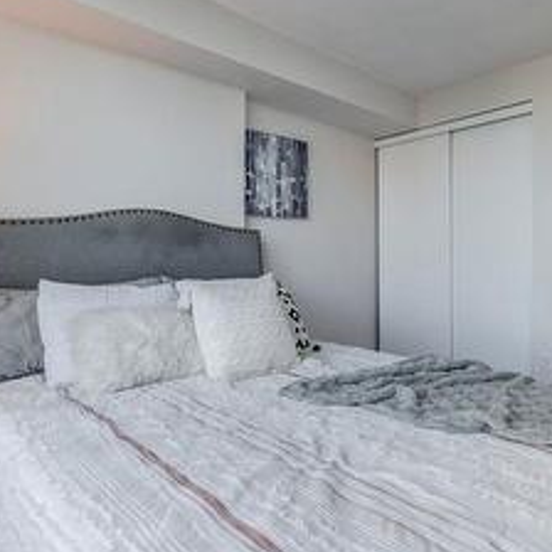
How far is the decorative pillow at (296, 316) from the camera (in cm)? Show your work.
Edge pixels: (279, 281), (305, 356)
Physical size ≈ 40.7 cm
Apparent size = √((305 − 279)² + (356 − 281)²) = 79 px
Focal length ≈ 510 px
Depth = focal length × physical size / apparent size = 510 × 40.7 / 79 = 262.7 cm
